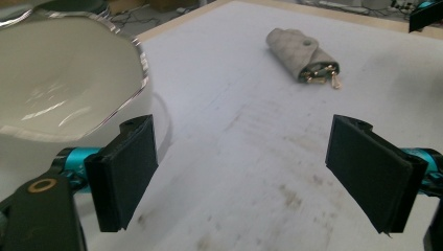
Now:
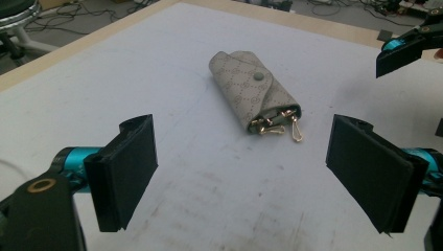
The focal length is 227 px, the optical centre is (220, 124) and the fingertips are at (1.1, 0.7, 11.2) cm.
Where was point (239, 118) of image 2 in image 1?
[292, 71]
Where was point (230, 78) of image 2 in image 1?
[284, 45]
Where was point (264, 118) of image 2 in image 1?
[311, 71]
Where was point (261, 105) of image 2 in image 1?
[310, 60]
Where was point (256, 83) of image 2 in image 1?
[305, 46]
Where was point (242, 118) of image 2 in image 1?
[295, 69]
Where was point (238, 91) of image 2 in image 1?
[291, 52]
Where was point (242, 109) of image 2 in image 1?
[295, 62]
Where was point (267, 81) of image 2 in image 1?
[314, 45]
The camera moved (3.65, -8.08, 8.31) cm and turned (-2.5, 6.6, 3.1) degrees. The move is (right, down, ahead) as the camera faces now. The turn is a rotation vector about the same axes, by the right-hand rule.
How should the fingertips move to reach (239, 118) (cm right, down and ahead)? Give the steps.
In image 1: (292, 71)
Lens distortion: small
Without the rotation = (292, 71) rotated by (2.5, -6.6, -3.1) degrees = (262, 59)
Shift in y = 59 - 118 = -59 px
Pixels from centre = 59 - 124 = -65 px
Depth = (focal length * move down - pixels from centre * move ahead) / shift = (227 * (-8.08) - (-65) * 8.31) / (-59) = (-1834.16 - (-540.15)) / (-59) = -1294.01 / (-59) = 21.9 cm
Right of the camera = (x - centre x) * depth / focal length = (239 - 220) * 21.9 / 227 = 1.8 cm
Down from the camera = (y - centre y) * depth / focal length = (118 - 124) * 21.9 / 227 = -0.6 cm
Offset = (right, down, depth) - fingertips = (1.8, -0.6, 21.9) - (1.1, 0.7, 11.2) = (0.7, -1.3, 10.7) cm
Between the fingers? no
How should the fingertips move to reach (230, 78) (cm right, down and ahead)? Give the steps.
In image 1: (284, 45)
Lens distortion: small
Without the rotation = (284, 45) rotated by (2.5, -6.6, -3.1) degrees = (253, 33)
Shift in y = 33 - 78 = -45 px
Pixels from centre = 33 - 124 = -91 px
Depth = (focal length * move down - pixels from centre * move ahead) / shift = (227 * (-8.08) - (-91) * 8.31) / (-45) = (-1834.16 - (-756.21)) / (-45) = -1077.95 / (-45) = 24.0 cm
Right of the camera = (x - centre x) * depth / focal length = (230 - 220) * 24.0 / 227 = 1.1 cm
Down from the camera = (y - centre y) * depth / focal length = (78 - 124) * 24.0 / 227 = -4.9 cm
Offset = (right, down, depth) - fingertips = (1.1, -4.9, 24.0) - (1.1, 0.7, 11.2) = (0.0, -5.6, 12.8) cm
Between the fingers? no
